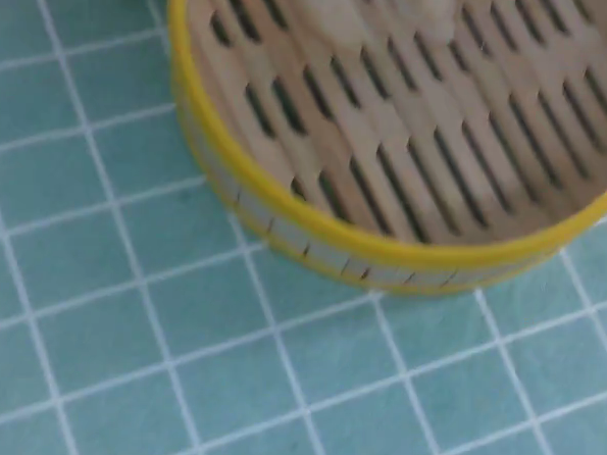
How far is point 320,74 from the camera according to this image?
0.420 m

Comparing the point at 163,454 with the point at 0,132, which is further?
the point at 0,132

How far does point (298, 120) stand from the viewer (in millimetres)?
415

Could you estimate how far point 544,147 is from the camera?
1.359 ft

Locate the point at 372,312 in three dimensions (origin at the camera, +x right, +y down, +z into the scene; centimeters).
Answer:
(3.2, 3.9, 41.9)

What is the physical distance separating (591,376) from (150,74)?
0.250 m

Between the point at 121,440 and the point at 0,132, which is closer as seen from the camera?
the point at 121,440

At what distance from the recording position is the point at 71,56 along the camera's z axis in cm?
44.2

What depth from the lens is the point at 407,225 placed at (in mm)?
400

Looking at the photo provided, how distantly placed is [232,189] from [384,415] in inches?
4.75

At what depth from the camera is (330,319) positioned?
0.416 metres

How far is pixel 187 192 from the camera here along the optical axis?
42.7 cm

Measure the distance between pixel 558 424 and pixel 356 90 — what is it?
0.177 metres

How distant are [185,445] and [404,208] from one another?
13.9 centimetres

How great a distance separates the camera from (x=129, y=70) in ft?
1.450

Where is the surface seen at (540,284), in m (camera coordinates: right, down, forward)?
(0.112, 0.027, 0.430)

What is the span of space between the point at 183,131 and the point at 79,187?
5.4cm

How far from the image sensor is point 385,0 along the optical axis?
1.415 feet

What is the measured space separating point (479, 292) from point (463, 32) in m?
0.122

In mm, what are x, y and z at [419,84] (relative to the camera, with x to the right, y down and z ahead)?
(53, -66, 422)
